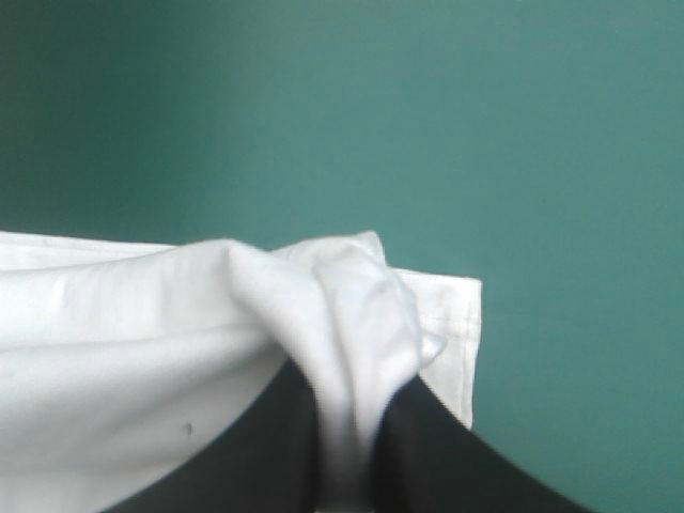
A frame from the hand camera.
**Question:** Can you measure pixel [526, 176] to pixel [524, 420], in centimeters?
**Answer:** 9.0 cm.

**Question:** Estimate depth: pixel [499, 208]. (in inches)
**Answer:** 8.0 in.

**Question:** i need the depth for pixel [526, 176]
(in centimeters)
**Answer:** 20.6 cm.

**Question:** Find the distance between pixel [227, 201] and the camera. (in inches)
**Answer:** 7.9 in.

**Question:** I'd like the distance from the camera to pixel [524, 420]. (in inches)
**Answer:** 7.5 in.

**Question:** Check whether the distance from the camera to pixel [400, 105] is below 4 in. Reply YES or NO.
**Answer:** NO.

